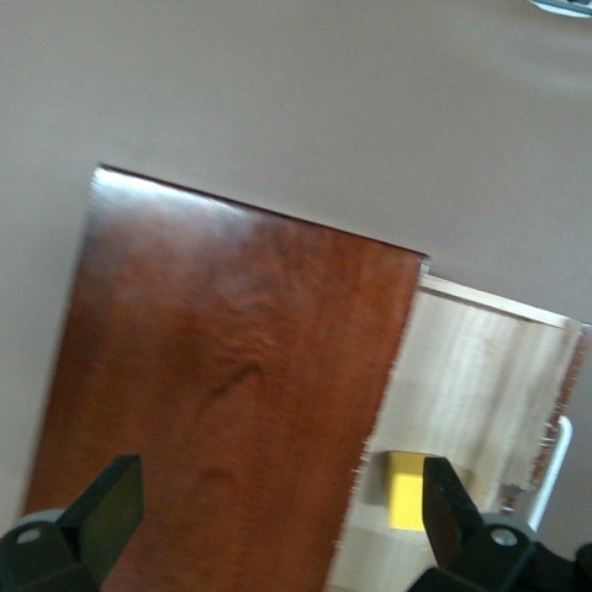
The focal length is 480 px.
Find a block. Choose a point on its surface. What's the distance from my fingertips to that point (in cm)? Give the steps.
Where the fingertips would meet: pixel (282, 482), depth ≈ 16.4 cm
Block: pixel (406, 490), depth ≈ 39.7 cm
Ahead = object depth - fingertip depth = 39.7 - 16.4 = 23.3 cm
Right of the fingertips ≈ 8.9 cm
Down from the fingertips ≈ 9.5 cm
Straight-line distance = sqrt(ahead^2 + right^2 + down^2) = sqrt(23.3^2 + 8.9^2 + 9.5^2) = 26.7 cm
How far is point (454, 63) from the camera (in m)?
0.533
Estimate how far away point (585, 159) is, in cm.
52.7
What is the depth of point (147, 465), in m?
0.377
